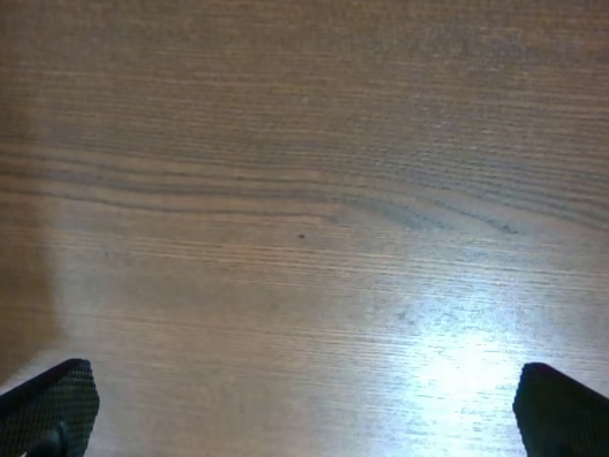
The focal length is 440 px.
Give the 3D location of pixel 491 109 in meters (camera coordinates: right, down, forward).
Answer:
(0.092, -0.059, 0.213)

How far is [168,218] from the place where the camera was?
24.2 centimetres

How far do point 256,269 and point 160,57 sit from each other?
0.12 meters

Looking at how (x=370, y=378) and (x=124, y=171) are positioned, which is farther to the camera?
(x=370, y=378)

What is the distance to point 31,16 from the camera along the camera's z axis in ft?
0.69

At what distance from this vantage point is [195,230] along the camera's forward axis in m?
0.24

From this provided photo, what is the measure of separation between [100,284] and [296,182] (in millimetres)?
133

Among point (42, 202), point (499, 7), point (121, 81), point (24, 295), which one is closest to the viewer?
point (499, 7)

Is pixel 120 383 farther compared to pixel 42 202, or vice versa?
pixel 120 383

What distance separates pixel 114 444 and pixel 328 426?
149mm

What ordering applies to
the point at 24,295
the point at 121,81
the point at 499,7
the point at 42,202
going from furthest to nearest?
the point at 24,295 → the point at 42,202 → the point at 121,81 → the point at 499,7

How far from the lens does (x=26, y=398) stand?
74 millimetres

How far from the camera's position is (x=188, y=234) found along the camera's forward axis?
24.4 centimetres

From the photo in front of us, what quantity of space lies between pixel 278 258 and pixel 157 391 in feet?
0.41

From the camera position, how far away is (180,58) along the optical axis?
21.3 centimetres

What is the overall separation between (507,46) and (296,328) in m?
0.19

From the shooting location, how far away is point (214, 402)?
0.28 m

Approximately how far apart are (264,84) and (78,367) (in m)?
0.16

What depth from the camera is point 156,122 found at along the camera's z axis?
224mm

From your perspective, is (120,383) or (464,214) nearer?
(464,214)

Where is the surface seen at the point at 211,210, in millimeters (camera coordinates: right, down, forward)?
(-51, -10, 239)

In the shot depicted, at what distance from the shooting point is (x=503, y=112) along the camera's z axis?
213 millimetres

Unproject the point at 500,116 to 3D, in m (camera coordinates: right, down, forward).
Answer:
(0.097, -0.056, 0.214)
